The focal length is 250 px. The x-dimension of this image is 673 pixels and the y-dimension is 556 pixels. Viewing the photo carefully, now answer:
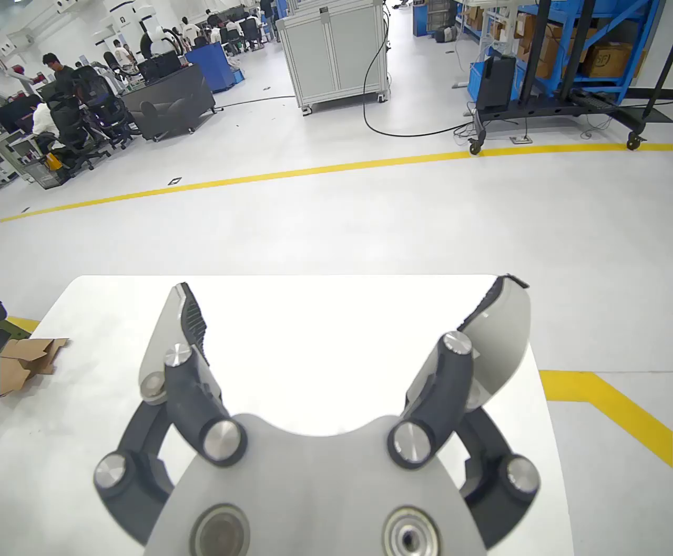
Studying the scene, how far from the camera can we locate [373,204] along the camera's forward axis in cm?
158.7

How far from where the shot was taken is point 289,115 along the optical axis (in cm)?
296.2

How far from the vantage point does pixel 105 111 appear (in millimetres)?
2752

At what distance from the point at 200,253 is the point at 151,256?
0.397m

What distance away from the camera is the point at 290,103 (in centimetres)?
320.8

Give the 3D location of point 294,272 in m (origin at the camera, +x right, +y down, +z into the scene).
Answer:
(-0.176, -0.001, 1.363)

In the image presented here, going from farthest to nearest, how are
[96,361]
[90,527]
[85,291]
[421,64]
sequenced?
[421,64], [85,291], [96,361], [90,527]

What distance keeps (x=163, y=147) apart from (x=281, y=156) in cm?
196.6

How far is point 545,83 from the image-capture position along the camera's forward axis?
1.776 m

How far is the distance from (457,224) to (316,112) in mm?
2365

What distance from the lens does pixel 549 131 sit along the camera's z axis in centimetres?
169.3

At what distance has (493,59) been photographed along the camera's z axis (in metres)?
1.442

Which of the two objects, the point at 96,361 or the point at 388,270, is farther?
the point at 388,270

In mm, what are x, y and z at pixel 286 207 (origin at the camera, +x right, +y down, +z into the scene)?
(-281, -462, 1766)

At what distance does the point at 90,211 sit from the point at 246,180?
5.552ft

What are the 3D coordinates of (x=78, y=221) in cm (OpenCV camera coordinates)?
(-240.1, -50.3, 231.1)

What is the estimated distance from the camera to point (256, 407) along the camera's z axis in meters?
0.361

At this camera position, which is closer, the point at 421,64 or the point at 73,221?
the point at 73,221

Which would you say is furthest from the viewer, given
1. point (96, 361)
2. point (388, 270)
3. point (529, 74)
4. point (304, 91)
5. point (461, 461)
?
point (304, 91)

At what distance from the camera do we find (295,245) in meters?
1.497

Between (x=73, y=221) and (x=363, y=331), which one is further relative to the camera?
(x=73, y=221)

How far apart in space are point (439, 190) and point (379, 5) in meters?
2.027

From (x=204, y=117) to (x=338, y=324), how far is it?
4.337m
